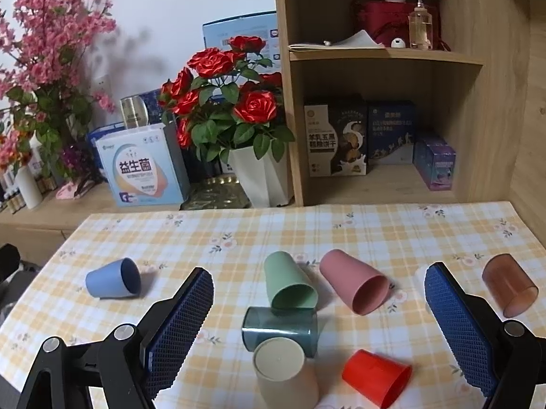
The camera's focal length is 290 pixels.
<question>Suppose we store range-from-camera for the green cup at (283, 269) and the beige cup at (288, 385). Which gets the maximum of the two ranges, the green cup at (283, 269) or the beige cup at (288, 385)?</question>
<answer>the green cup</answer>
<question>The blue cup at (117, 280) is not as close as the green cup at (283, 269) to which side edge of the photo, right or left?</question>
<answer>right</answer>
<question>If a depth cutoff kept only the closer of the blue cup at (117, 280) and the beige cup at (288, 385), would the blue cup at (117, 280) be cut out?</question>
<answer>yes</answer>
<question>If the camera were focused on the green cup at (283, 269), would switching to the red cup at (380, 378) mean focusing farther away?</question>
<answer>no</answer>
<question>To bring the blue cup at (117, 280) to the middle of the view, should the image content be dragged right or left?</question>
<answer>right</answer>
